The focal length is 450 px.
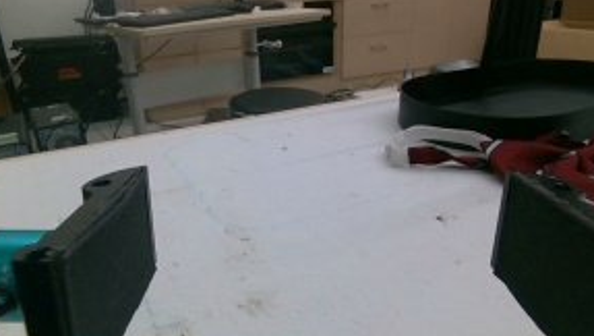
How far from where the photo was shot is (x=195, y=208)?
0.293 m

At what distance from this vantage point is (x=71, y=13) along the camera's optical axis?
8.758 feet

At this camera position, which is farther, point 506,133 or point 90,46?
point 90,46

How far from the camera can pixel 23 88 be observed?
2.256 metres

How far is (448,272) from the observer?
226mm

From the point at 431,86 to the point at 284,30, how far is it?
2374mm

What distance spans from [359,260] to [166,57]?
2418 mm

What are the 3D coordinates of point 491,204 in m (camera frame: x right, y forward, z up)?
(0.123, 0.290, -0.023)

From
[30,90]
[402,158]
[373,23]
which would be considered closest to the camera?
[402,158]

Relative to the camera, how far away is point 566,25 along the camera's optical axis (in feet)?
6.874

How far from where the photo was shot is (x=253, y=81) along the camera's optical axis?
82.37 inches

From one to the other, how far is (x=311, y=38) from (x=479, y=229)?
8.924 ft

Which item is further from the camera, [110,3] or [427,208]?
[110,3]

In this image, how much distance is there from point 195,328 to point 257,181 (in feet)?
0.495

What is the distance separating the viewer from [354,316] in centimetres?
19.8

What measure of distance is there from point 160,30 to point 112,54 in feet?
3.912

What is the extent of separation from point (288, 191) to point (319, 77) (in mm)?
2725

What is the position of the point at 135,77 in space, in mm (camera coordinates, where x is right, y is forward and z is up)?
(-633, 1734, 352)

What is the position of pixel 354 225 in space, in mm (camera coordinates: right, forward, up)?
(34, 269, -34)

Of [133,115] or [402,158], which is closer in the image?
[402,158]

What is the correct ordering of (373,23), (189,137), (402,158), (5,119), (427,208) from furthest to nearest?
(373,23) → (5,119) → (189,137) → (402,158) → (427,208)

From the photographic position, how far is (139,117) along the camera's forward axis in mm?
1793

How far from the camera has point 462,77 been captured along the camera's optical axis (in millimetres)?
510
